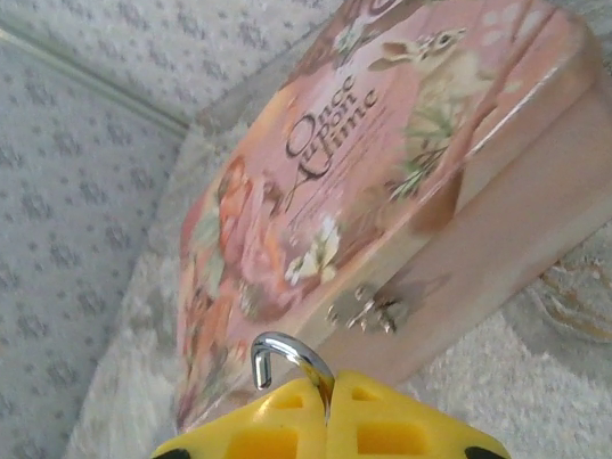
[request] What's the camera's distance to the spot at pixel (113,173)?
[reply] Approx. 78.9 centimetres
[request] Need depth of the spot at pixel (352,236) from the camera.
[reply] Approx. 17.5 centimetres
[request] Work out how far the spot at pixel (260,411) is from the camera's viewpoint.
[reply] Approx. 7.6 centimetres
[request] Which has more distance from the camera: the spot at pixel (520,262) or the spot at pixel (507,140)?
[reply] The spot at pixel (520,262)
[request] Estimate the distance from the camera to the spot at pixel (65,167).
[reply] Approx. 74.3 centimetres
[request] Using depth, how far is the spot at pixel (375,74) from the spot at pixel (520,262)?
[reply] Approx. 10.7 centimetres
[request] how far away is the spot at pixel (375,74) from the camera in this shot
[reply] Approx. 20.9 centimetres
[request] How far apart, point to point, are the spot at pixel (352,236) and the spot at pixel (113,173)?
[reply] Approx. 71.6 centimetres
